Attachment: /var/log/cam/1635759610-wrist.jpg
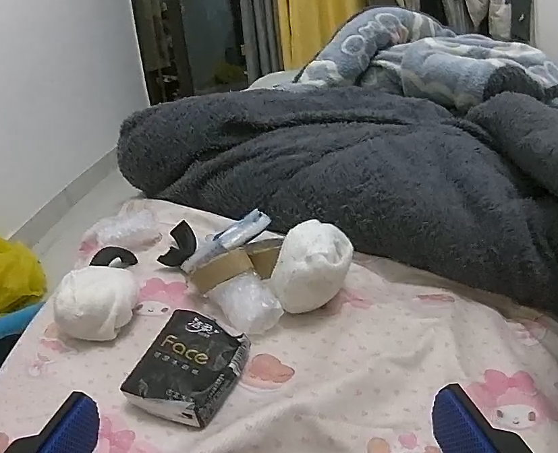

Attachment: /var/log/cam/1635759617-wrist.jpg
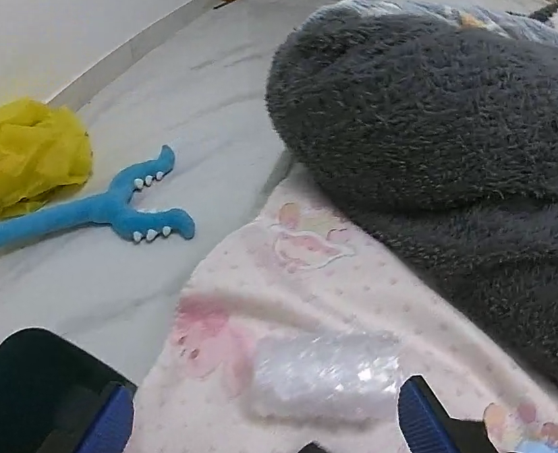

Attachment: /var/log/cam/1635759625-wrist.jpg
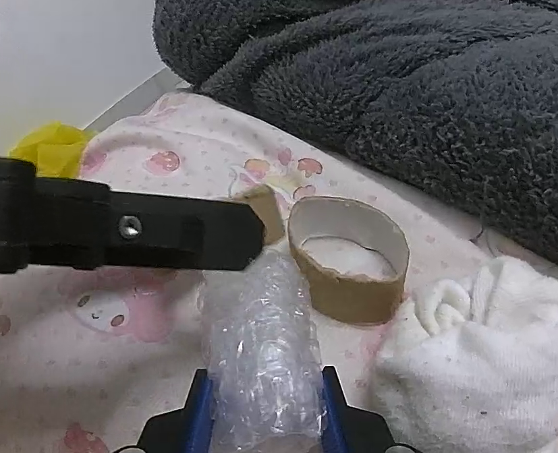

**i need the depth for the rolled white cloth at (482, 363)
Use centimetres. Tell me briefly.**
I'd estimate 8.9 centimeters.

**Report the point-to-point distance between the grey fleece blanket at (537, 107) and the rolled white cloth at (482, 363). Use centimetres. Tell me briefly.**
About 11.4 centimeters apart.

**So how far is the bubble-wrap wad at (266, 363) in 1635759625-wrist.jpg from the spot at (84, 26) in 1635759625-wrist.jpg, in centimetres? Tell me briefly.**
Close to 145.3 centimeters.

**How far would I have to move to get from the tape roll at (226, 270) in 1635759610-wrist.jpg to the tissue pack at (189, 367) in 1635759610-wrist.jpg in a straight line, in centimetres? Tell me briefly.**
Approximately 8.1 centimeters.

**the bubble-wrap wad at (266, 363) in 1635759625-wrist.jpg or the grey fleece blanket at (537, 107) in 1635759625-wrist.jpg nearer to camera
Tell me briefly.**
The bubble-wrap wad.

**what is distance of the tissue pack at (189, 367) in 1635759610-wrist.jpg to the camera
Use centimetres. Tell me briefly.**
22.9 centimeters or so.

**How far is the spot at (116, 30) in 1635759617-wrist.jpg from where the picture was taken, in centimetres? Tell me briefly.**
Roughly 124.5 centimeters.

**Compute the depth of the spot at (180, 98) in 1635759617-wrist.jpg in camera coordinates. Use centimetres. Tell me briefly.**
It's 118.9 centimeters away.

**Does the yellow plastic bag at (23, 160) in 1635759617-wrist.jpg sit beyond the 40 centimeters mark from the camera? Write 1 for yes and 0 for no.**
1

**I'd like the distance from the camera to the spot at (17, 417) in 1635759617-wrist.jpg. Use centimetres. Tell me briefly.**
About 31.8 centimeters.

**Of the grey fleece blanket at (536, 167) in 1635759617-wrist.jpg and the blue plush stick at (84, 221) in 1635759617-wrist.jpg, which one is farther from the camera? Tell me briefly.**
The blue plush stick is the farther one.

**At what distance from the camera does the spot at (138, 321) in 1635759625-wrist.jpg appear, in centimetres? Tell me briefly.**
Estimated at 15.5 centimeters.

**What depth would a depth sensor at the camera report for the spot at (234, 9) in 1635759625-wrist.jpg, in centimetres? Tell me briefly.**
The depth is 25.9 centimeters.

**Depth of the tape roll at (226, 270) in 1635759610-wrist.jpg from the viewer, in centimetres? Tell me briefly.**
It's roughly 29.0 centimeters from the lens.

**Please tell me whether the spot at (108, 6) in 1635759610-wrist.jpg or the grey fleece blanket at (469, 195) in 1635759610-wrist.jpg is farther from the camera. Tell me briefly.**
The spot at (108, 6) in 1635759610-wrist.jpg is the farther one.

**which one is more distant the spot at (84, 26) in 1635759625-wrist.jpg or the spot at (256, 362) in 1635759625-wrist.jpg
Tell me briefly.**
That's the spot at (84, 26) in 1635759625-wrist.jpg.

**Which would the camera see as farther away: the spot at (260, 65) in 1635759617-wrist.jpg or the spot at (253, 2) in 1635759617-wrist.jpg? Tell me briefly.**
I think the spot at (253, 2) in 1635759617-wrist.jpg.

